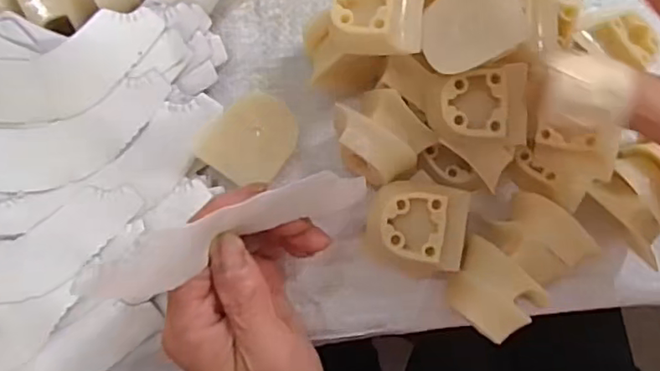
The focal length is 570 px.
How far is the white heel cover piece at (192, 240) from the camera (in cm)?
22.1
